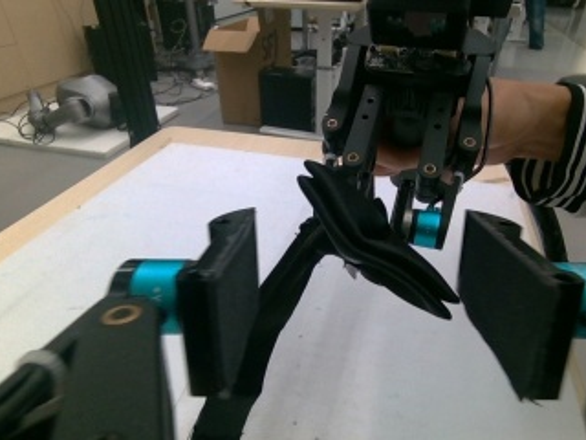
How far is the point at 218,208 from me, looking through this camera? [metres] 0.47
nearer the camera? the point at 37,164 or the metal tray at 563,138 not in frame
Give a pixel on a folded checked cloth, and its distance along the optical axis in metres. folded checked cloth not visible
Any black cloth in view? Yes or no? yes
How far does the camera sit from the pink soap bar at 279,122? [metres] not in view
